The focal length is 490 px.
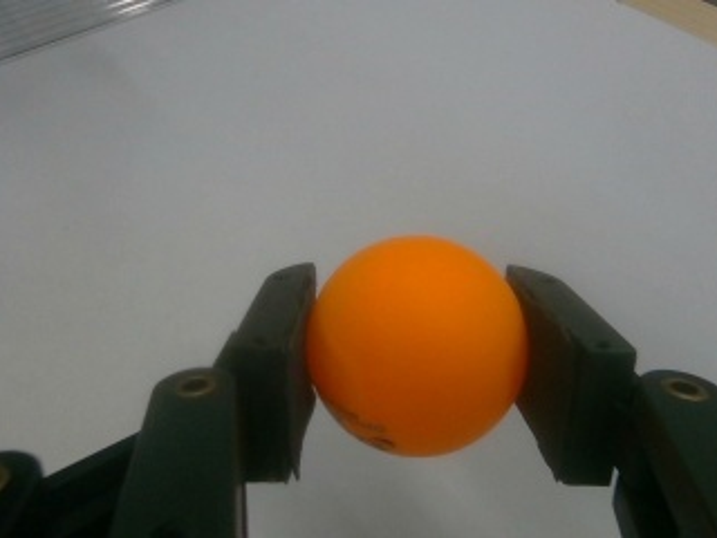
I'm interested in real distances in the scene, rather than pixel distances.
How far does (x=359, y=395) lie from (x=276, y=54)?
10.47 inches

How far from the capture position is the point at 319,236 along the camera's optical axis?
21.2 centimetres

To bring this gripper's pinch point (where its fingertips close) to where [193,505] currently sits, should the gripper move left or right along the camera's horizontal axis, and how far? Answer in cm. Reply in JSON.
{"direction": "left", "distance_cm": 2.6}

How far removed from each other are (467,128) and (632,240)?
9.9cm

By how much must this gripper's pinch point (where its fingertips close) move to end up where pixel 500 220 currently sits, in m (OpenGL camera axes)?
(0.054, 0.028, -0.108)

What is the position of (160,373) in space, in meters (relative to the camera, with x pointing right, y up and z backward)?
(-0.071, -0.037, -0.174)

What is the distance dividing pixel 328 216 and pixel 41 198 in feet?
0.43

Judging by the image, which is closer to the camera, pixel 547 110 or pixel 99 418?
pixel 99 418

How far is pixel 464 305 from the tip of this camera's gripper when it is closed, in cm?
3.6

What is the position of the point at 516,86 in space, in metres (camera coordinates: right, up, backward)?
(0.091, 0.105, -0.279)

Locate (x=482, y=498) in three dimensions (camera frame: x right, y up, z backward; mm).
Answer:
(39, -72, -152)

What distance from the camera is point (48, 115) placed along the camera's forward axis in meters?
0.26

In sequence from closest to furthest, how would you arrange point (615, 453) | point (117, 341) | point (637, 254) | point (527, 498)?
point (615, 453)
point (527, 498)
point (117, 341)
point (637, 254)

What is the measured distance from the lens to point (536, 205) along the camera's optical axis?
22.5 cm

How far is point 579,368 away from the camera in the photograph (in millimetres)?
69

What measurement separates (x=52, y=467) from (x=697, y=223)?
0.27 metres

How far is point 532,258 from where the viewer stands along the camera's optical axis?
0.21m

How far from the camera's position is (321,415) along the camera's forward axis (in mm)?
167

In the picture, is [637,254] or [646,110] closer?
[637,254]

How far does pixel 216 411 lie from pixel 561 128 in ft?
0.82

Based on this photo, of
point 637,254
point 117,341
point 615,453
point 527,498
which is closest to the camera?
point 615,453

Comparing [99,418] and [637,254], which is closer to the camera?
[99,418]

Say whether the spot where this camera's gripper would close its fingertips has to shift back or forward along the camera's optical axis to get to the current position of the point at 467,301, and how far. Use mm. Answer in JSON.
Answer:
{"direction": "back", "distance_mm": 35}

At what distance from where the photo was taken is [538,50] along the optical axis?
30.0 cm

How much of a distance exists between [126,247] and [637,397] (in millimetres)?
198

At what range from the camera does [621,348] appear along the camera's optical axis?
6.8 centimetres

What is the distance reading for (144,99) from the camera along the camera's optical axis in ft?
0.87
